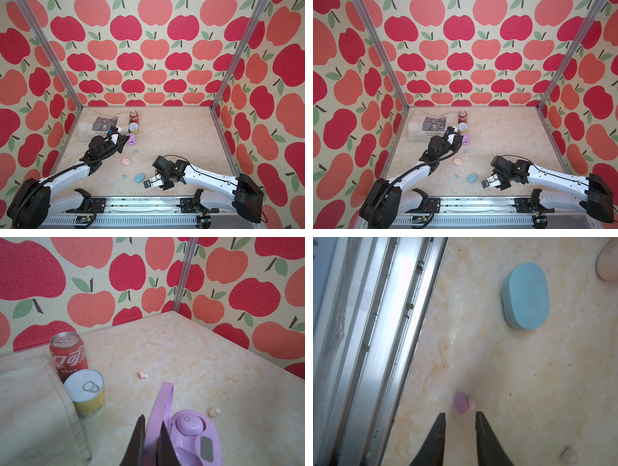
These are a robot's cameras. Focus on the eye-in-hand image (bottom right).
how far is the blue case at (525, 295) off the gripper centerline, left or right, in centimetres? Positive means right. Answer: 6.1
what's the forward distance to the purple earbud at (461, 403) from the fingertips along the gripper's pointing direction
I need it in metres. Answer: 0.036
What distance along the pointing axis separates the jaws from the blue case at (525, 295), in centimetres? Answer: 6.6
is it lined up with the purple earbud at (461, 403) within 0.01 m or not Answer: No
